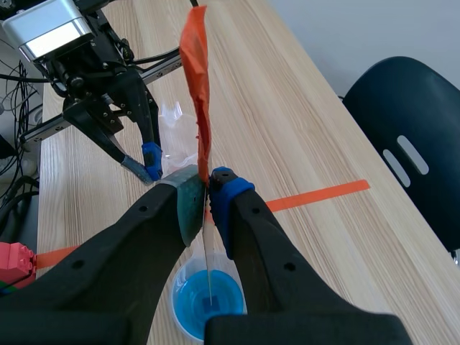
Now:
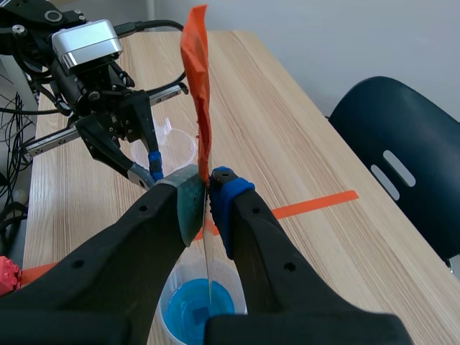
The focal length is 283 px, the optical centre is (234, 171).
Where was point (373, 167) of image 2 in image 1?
[385, 151]
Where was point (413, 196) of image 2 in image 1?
[425, 185]
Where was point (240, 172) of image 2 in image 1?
[251, 158]
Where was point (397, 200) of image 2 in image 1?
[407, 188]
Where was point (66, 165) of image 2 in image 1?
[75, 147]
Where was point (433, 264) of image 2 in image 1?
[440, 259]
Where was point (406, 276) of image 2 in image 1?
[412, 269]
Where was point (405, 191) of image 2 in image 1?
[417, 178]
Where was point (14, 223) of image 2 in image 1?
[25, 199]
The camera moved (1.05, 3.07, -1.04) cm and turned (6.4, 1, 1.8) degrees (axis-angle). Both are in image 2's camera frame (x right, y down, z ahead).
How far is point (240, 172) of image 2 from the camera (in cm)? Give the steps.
Same point in image 1: (251, 158)
Lens distortion: small
With the camera's turn undone = (251, 158) rotated by (-6.4, -1, -1.8) degrees = (246, 189)
Shift in y = 189 − 172 = 17 px
Pixels from centre = 189 − 171 = 18 px
Depth = (focal length × move down − pixels from centre × move ahead) ÷ shift = (283 × 3.07 − 18 × (-1.04)) ÷ 17 = (868.81 − (-18.72)) ÷ 17 = 887.53 ÷ 17 = 52.2 cm
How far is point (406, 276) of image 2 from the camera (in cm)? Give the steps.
Same point in image 1: (412, 269)
Lens distortion: small
With the camera's turn undone = (412, 269) rotated by (-6.4, -1, -1.8) degrees = (417, 299)
Shift in y = 299 − 276 = 23 px
Pixels from centre = 299 − 171 = 128 px
Depth = (focal length × move down − pixels from centre × move ahead) ÷ shift = (283 × 3.07 − 128 × (-1.04)) ÷ 23 = (868.81 − (-133.12)) ÷ 23 = 1001.93 ÷ 23 = 43.6 cm
